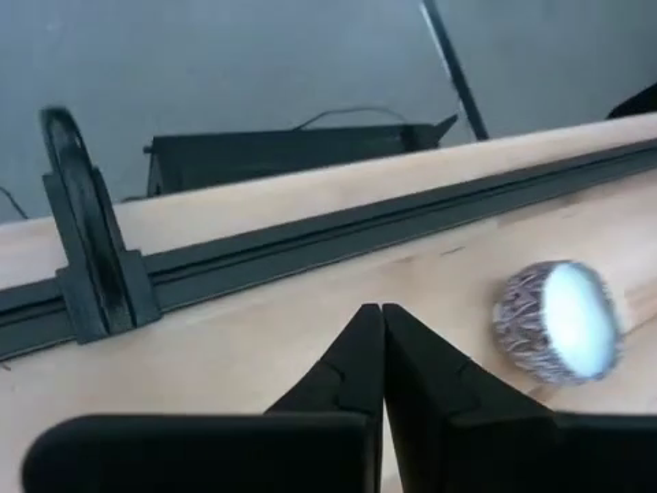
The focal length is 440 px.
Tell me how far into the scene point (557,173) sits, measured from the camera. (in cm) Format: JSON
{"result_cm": 27.2}
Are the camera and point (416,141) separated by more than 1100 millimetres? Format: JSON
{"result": false}
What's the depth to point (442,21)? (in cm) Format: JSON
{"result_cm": 162.7}
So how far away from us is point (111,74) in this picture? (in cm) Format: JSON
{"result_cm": 108.9}
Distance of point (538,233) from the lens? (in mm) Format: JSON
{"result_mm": 267}
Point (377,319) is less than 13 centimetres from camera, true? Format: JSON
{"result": true}
